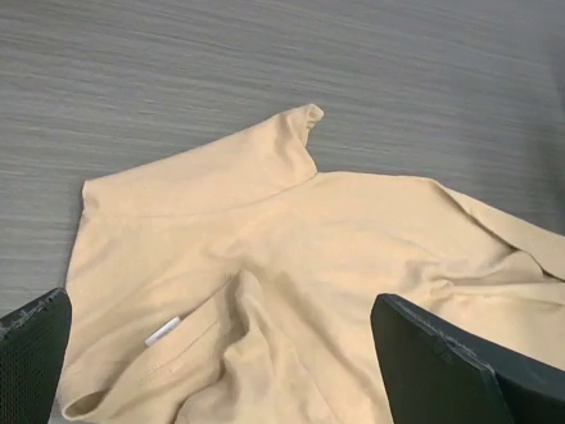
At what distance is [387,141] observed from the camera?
1.729 ft

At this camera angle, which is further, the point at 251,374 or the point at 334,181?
the point at 334,181

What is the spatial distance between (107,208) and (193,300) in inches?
3.75

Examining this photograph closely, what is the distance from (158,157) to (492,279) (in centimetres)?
34.4

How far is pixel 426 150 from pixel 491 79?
17.2cm

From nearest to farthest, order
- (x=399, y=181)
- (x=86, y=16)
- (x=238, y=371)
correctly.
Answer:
(x=238, y=371)
(x=86, y=16)
(x=399, y=181)

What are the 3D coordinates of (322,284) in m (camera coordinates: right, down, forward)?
(0.033, 0.062, 0.429)

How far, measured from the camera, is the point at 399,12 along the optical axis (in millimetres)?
621

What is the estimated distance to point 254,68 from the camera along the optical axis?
492 millimetres

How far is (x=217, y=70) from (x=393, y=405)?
1.296ft

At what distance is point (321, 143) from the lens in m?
0.491

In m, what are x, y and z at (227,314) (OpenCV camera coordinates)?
(-0.042, 0.078, 0.381)

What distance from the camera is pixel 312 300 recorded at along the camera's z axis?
418mm

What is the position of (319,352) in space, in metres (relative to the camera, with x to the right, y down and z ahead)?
(0.029, 0.113, 0.403)

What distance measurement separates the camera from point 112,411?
1.045 ft

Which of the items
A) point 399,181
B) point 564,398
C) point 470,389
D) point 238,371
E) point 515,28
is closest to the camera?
point 564,398

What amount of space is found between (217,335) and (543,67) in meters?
0.585

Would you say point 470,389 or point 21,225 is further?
point 21,225

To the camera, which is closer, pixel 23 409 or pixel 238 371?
pixel 23 409

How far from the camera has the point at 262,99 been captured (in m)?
0.481

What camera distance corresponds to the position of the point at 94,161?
0.386 m

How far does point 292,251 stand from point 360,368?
110 millimetres

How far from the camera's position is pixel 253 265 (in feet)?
1.336
